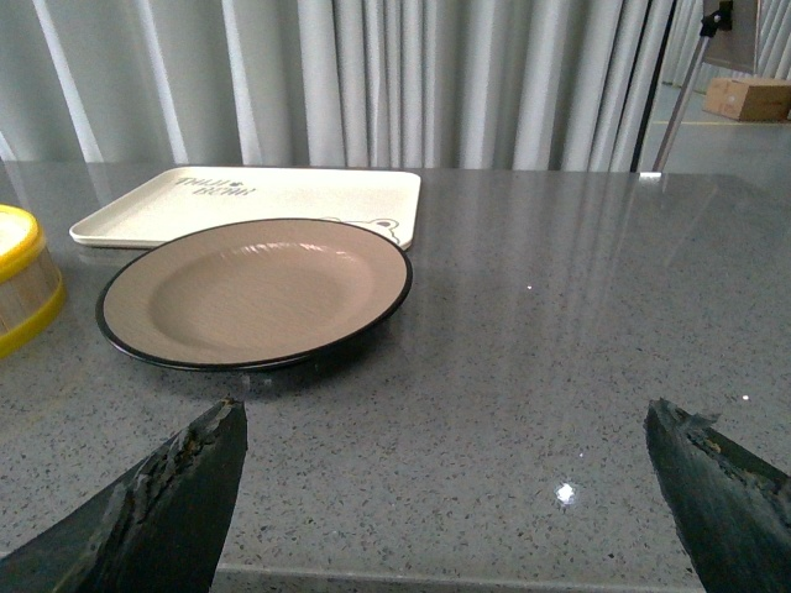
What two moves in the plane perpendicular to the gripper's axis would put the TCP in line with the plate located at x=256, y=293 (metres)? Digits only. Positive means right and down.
[-0.121, 0.123]
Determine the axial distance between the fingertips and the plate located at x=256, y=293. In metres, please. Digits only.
0.271
